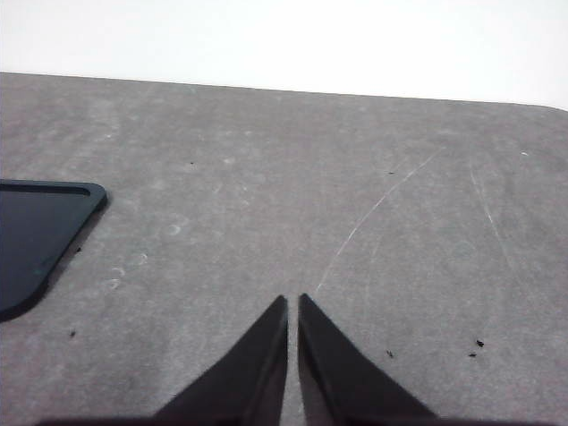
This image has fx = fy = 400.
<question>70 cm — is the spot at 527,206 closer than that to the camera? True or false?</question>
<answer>true</answer>
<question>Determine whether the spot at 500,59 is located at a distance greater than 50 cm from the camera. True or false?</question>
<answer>true</answer>
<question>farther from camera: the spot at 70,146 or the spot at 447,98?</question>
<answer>the spot at 447,98</answer>
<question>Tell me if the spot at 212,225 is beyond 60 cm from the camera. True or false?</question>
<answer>false</answer>
